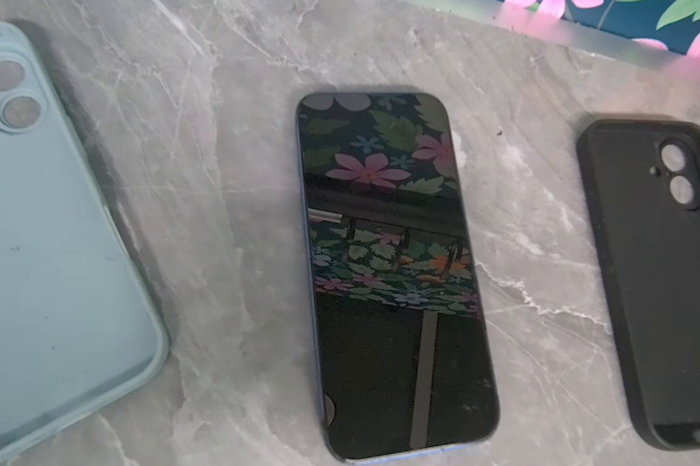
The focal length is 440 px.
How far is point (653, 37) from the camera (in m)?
0.29
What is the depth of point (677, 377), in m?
0.20
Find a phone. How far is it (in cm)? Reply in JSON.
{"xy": [405, 375], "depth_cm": 17.6}
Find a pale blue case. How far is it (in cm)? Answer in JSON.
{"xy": [19, 323], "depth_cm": 15.9}
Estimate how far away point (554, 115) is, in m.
0.24
